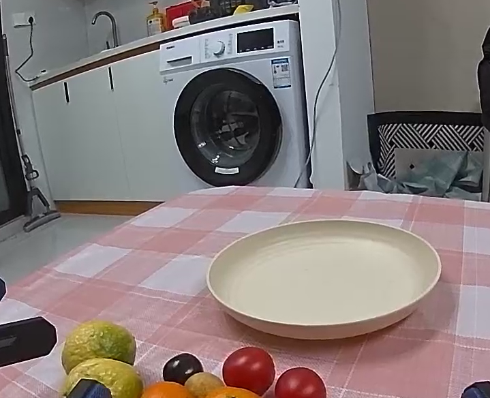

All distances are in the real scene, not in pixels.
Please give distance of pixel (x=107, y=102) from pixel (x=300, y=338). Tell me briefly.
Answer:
Somewhere around 232.5 cm.
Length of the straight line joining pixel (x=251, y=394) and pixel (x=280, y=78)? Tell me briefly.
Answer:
About 165.7 cm.
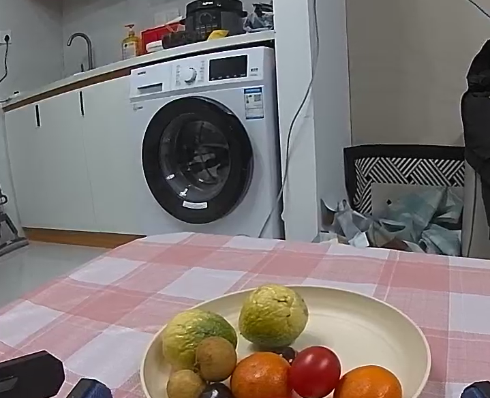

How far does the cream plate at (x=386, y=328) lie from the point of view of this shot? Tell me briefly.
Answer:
31.7 cm.
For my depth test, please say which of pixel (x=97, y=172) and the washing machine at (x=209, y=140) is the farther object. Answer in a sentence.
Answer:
Pixel (x=97, y=172) sits farther back.
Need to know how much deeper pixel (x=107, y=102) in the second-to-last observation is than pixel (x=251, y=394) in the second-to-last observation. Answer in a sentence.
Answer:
The gap is 213.6 cm.
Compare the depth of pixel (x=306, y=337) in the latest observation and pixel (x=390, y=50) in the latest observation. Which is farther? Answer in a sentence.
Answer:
My answer is pixel (x=390, y=50) in the latest observation.
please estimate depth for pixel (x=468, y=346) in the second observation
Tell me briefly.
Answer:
Roughly 29.5 cm.
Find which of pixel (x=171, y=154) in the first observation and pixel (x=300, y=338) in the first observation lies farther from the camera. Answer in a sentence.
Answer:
I think pixel (x=171, y=154) in the first observation.
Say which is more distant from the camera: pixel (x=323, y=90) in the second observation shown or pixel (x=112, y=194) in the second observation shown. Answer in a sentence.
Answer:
The more distant is pixel (x=112, y=194) in the second observation shown.
